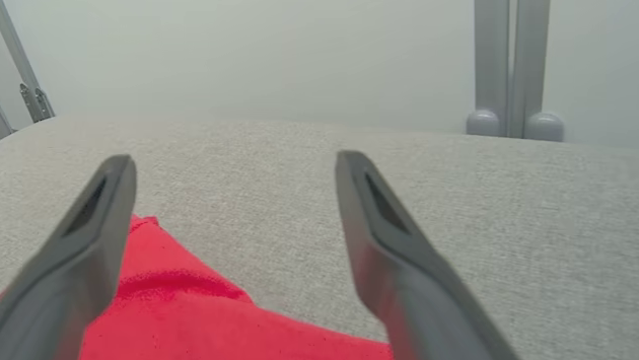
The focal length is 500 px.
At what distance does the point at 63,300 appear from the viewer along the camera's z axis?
0.07 m

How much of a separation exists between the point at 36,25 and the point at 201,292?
3.256 feet

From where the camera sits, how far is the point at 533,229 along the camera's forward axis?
0.30 metres

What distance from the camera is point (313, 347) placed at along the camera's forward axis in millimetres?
196

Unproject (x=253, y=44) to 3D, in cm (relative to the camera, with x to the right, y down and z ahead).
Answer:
(-10.2, -21.3, 76.8)

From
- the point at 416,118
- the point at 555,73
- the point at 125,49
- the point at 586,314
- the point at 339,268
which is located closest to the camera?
the point at 586,314

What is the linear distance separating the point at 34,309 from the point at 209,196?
0.30 metres

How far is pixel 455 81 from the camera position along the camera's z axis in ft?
2.23

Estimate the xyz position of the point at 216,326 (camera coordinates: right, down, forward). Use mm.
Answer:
(-44, 62, 214)

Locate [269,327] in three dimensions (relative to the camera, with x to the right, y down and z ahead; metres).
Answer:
(-0.021, 0.059, 0.208)

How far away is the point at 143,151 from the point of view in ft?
1.46

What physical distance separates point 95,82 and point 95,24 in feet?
0.47

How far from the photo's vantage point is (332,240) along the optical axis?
30.7cm

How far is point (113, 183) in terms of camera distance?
0.305 ft

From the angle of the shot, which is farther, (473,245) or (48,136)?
(48,136)

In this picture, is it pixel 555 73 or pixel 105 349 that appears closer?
pixel 105 349

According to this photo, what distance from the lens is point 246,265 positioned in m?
0.30

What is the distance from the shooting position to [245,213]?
1.109 ft

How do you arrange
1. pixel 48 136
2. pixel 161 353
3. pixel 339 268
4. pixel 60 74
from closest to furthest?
pixel 161 353
pixel 339 268
pixel 48 136
pixel 60 74

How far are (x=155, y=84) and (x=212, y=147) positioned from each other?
554mm

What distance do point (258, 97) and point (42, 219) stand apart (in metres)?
0.50

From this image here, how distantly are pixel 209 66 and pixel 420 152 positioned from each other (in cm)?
54.2

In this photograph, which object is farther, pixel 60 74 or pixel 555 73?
pixel 60 74
